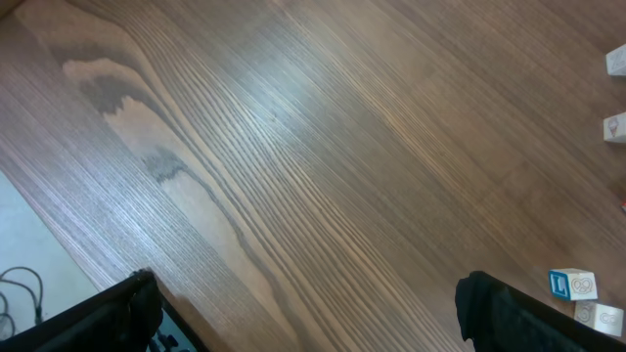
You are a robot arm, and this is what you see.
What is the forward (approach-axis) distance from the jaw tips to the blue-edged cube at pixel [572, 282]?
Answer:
~19.9 cm
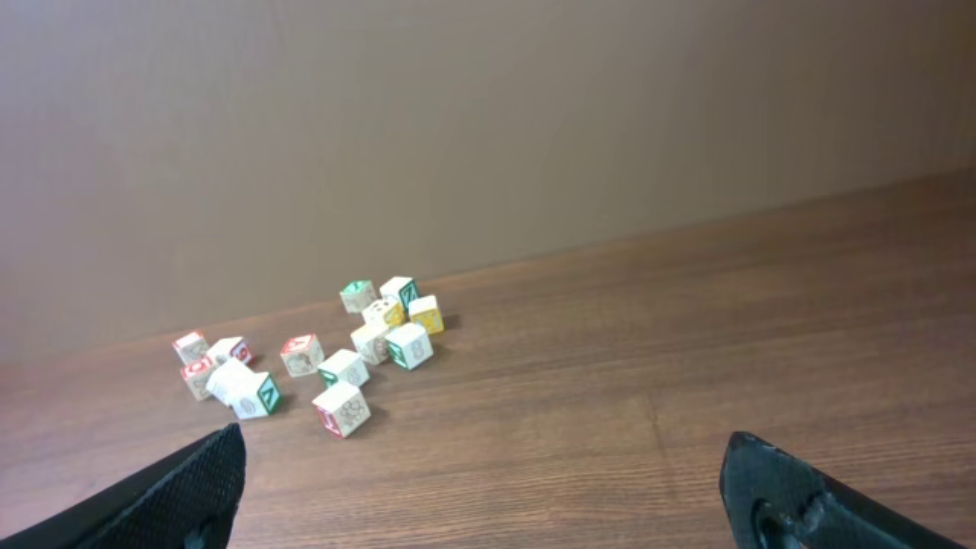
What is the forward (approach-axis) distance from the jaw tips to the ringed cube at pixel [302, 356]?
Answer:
~34.4 cm
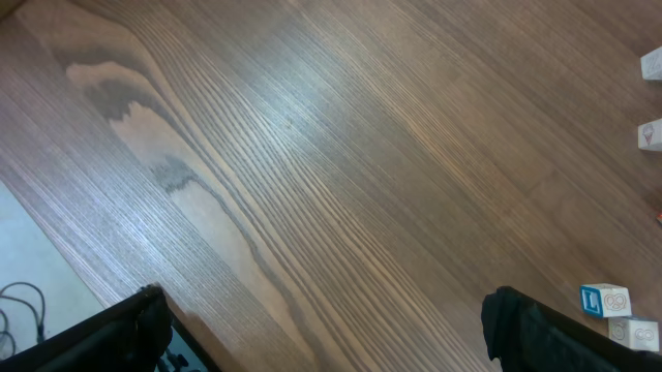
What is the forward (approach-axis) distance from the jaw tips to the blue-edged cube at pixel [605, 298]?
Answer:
~19.9 cm
